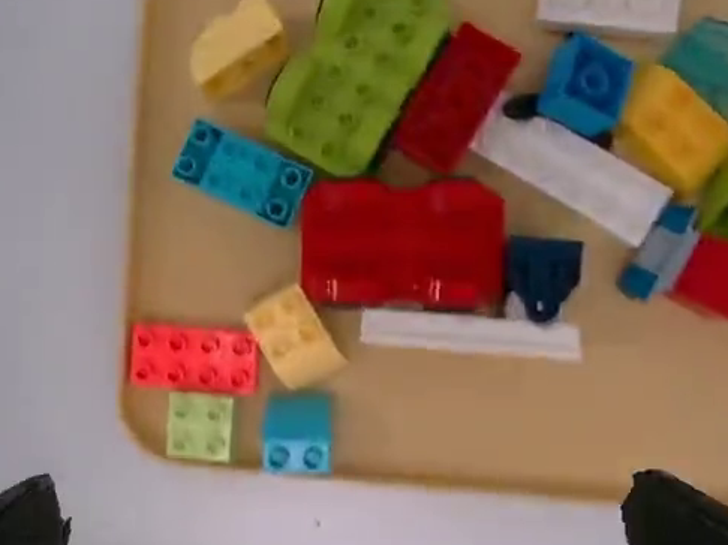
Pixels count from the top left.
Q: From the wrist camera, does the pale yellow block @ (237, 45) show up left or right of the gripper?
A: Left.
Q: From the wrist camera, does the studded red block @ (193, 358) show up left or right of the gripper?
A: Left.
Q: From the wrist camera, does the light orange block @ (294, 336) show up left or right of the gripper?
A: Left.
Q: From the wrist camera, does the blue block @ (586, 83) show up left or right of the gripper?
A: Right.
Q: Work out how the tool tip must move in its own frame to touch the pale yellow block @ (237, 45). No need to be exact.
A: 5 centimeters left, then 6 centimeters up, then 22 centimeters forward.
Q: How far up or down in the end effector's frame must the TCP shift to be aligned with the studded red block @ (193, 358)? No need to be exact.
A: 9 centimeters down.
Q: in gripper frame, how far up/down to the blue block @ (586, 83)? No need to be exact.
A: 4 centimeters up.
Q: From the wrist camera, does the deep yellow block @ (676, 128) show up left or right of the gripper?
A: Right.
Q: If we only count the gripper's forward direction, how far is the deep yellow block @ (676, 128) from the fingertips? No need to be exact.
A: 21 centimeters.
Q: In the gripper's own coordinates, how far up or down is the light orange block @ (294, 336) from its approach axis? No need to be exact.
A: 7 centimeters down.
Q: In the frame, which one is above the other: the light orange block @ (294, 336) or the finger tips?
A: The light orange block @ (294, 336).
